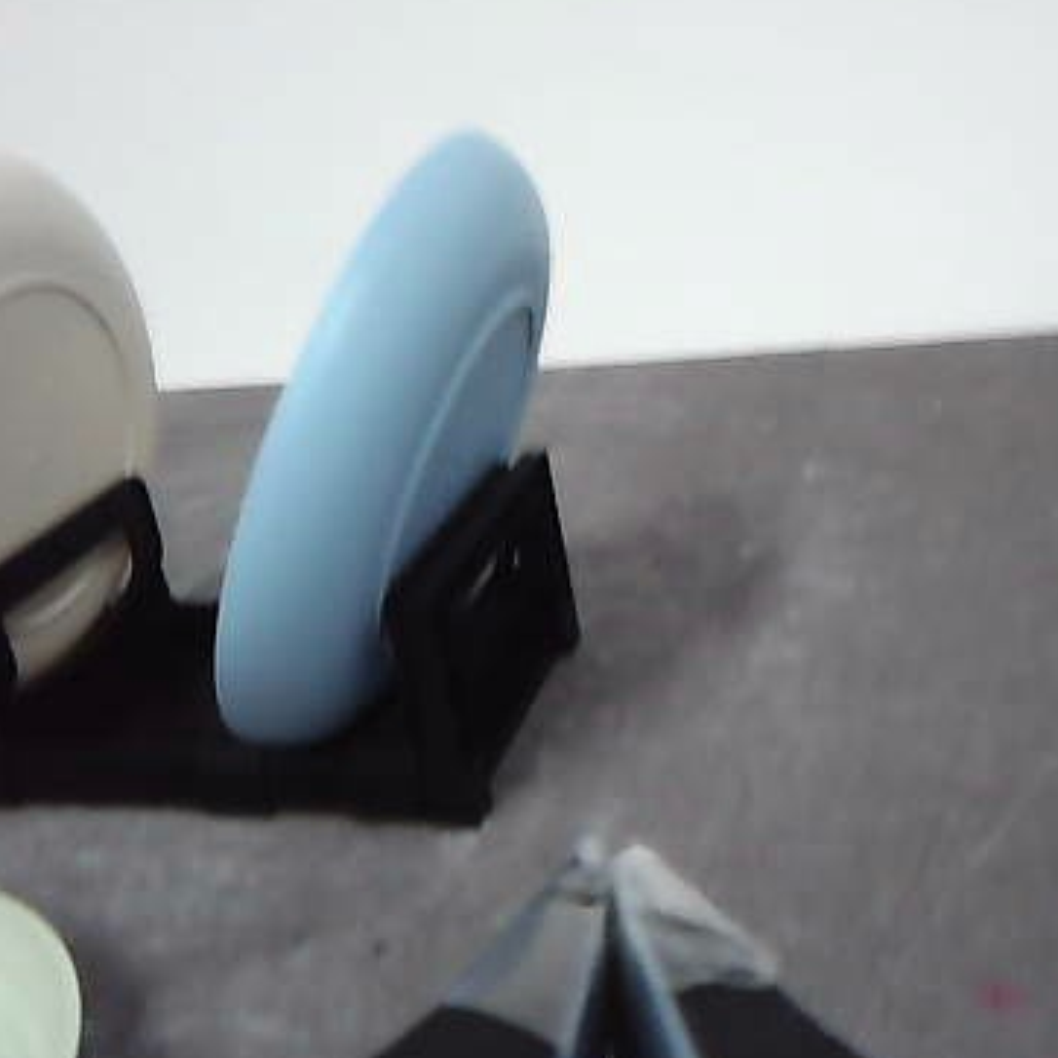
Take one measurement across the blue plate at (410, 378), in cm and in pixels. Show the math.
Real span ≈ 17.6 cm
Edge pixels: (239, 735), (522, 171)
Span in pixels = √((522 - 239)² + (735 - 171)²) = 631 px
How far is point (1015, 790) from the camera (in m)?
0.38
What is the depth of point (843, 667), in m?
0.45
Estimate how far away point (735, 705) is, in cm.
43.8
